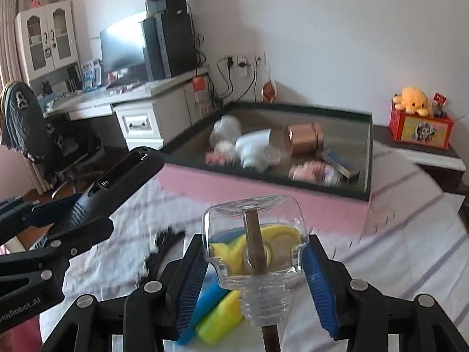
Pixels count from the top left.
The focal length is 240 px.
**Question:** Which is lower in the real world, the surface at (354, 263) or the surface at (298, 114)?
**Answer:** The surface at (354, 263) is lower.

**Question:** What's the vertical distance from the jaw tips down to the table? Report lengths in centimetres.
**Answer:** I'd estimate 8.6 cm.

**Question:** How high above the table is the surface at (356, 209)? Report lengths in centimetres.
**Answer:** It's 3.4 cm up.

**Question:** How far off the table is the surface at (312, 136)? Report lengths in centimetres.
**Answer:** It's 3.6 cm up.

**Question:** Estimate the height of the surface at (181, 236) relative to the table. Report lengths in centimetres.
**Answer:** Its height is 0.0 cm.

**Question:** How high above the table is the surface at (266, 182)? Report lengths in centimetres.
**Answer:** Its height is 4.5 cm.

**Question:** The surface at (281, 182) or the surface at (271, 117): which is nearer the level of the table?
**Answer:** It's the surface at (271, 117).

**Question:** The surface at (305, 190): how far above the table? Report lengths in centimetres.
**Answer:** It's 4.5 cm up.

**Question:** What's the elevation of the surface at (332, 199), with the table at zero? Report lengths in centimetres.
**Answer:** Its height is 4.0 cm.

